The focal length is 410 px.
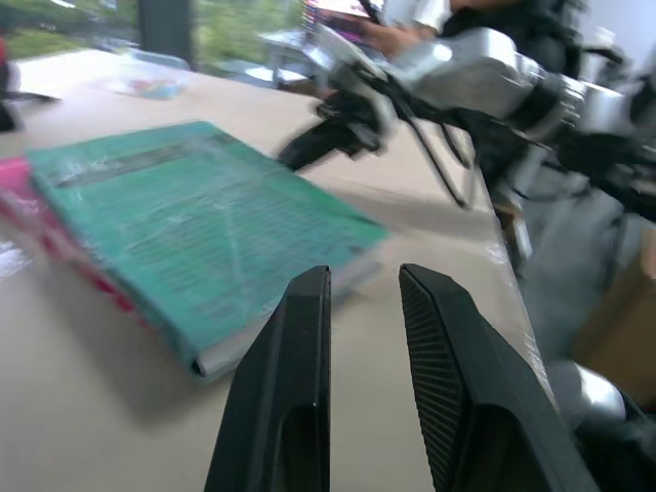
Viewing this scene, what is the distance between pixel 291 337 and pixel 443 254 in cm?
32.1

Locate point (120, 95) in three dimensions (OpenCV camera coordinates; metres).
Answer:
(-0.302, -0.222, 0.579)

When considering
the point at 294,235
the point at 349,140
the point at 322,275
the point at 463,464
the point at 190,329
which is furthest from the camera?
the point at 349,140

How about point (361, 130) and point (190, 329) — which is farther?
point (361, 130)

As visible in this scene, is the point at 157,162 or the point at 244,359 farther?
the point at 157,162

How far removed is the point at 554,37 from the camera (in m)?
0.87

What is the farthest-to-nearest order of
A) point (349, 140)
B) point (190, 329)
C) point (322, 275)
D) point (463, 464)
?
point (349, 140) > point (190, 329) > point (322, 275) > point (463, 464)

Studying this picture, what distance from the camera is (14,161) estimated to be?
0.33m

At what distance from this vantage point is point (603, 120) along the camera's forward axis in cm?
34.3

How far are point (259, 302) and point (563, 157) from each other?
320 millimetres

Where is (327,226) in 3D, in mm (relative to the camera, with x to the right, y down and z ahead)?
(-1, -16, 287)

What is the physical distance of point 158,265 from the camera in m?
0.23

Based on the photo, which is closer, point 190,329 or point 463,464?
point 463,464

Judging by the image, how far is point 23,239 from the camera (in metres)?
0.29

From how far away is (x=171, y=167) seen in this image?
1.054 feet

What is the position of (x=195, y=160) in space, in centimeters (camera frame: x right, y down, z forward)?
(-11.2, -7.4, 33.6)

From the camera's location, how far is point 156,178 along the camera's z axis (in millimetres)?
305

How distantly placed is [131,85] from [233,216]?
467 millimetres

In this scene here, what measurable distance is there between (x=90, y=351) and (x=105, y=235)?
0.07 m

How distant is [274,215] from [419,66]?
0.19 m

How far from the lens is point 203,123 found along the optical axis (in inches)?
15.52

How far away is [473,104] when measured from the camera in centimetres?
35.6

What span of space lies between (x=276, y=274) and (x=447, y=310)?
175mm
